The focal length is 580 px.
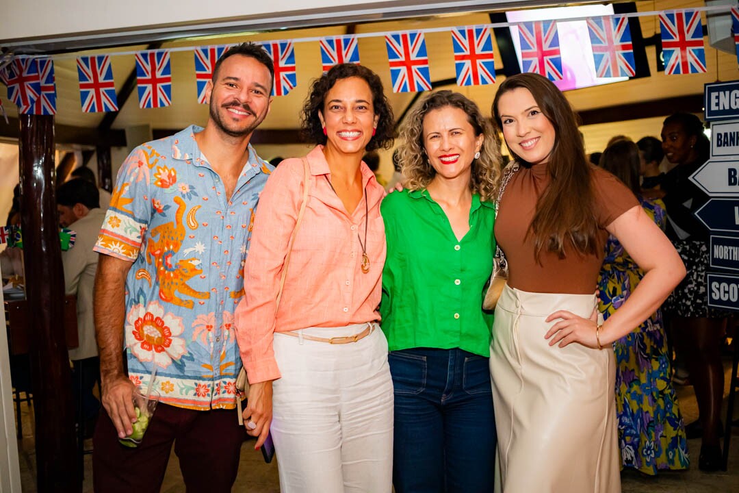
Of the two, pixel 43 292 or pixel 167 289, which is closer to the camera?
pixel 167 289

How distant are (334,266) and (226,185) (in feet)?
1.75

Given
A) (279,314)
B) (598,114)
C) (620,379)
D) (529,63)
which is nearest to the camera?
(279,314)

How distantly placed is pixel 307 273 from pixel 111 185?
5470 millimetres

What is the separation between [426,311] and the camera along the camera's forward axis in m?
2.26

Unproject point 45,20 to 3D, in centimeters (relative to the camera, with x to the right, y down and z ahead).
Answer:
(-163, -113, 293)

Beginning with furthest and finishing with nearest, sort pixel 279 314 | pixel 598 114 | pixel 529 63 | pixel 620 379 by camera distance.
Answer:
1. pixel 598 114
2. pixel 620 379
3. pixel 529 63
4. pixel 279 314

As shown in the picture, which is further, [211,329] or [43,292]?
[43,292]

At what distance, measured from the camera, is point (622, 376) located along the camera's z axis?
380 cm

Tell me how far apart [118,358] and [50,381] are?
5.64 feet

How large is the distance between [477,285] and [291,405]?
86 centimetres

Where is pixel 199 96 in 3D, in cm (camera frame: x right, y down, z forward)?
(-93, -82, 319)

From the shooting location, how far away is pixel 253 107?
2.26 metres

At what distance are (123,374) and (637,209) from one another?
6.46 feet

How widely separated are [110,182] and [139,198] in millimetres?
5091

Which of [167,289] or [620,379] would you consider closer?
[167,289]

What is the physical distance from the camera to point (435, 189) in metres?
2.45

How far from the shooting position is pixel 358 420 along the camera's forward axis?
208 cm

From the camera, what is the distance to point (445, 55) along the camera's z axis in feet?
21.3

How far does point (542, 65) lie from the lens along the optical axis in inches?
123

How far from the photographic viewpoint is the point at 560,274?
6.95 ft

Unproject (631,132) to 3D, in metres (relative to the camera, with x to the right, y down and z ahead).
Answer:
(2.62, -1.14, 5.81)

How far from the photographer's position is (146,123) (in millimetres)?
6469
